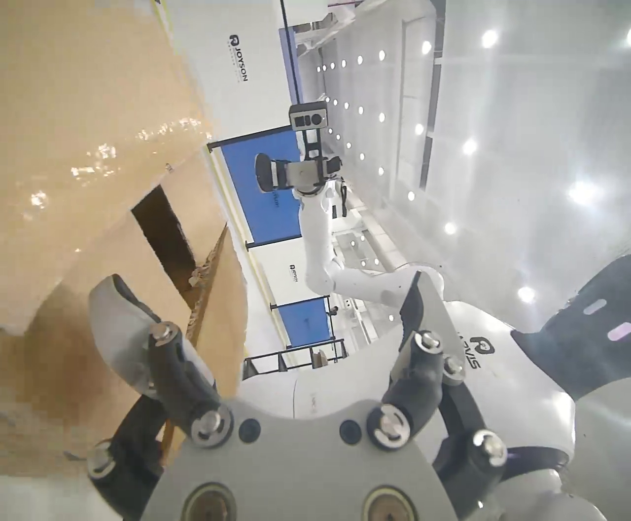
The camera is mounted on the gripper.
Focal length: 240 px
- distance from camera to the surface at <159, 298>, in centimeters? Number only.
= 16
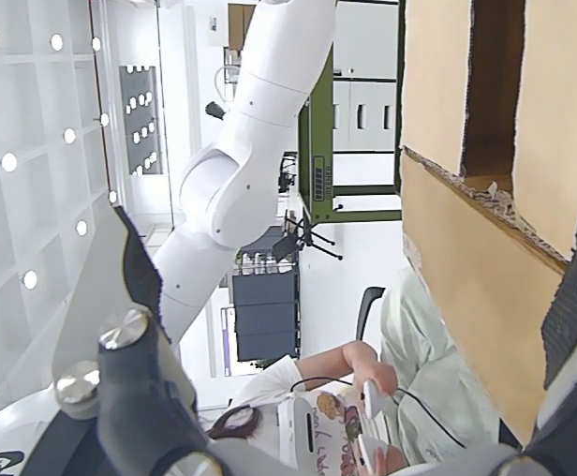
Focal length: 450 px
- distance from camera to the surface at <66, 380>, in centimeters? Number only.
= 9
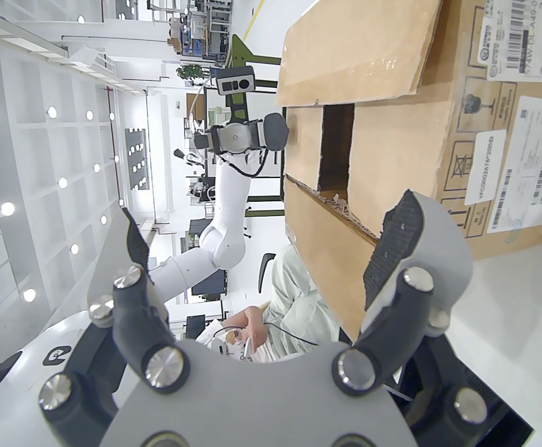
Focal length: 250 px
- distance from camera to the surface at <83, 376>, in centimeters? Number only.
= 7
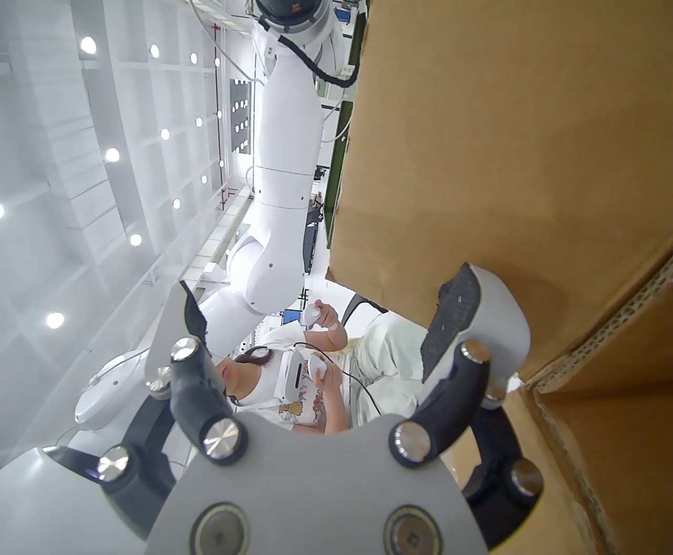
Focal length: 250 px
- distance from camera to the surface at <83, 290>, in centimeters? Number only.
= 382
